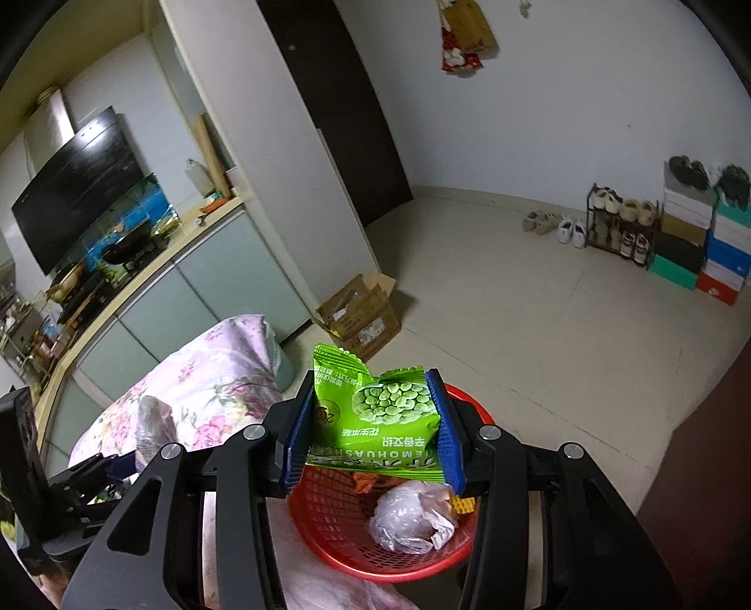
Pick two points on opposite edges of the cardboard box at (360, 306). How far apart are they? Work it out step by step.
True size ≈ 30.0 cm
Opposite edges: (342, 287), (390, 339)
Apparent size = √((390 − 342)² + (339 − 287)²) = 71 px
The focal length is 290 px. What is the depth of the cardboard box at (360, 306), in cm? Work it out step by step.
Distance from the camera = focal length × true size / apparent size = 290 × 30.0 / 71 = 122.5 cm
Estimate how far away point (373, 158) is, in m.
2.030
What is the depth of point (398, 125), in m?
1.919
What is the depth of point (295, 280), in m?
1.237
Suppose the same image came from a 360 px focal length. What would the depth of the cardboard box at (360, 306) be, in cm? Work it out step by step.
Distance from the camera = focal length × true size / apparent size = 360 × 30.0 / 71 = 152.1 cm
